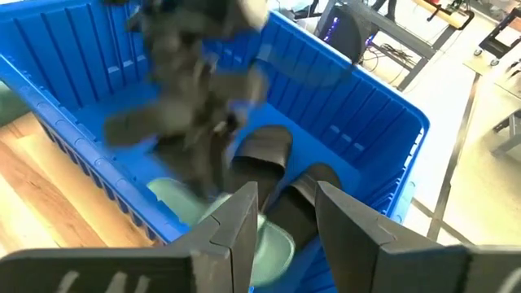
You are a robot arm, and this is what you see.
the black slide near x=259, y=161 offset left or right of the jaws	Left: 2.2 centimetres.
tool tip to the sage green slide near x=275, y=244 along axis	20.3 centimetres.
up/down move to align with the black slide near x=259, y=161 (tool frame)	Down: 14.5 centimetres.
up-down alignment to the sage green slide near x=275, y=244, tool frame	Down: 20.1 centimetres.
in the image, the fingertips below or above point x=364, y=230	Above.
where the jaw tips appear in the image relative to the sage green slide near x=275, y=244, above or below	Above.
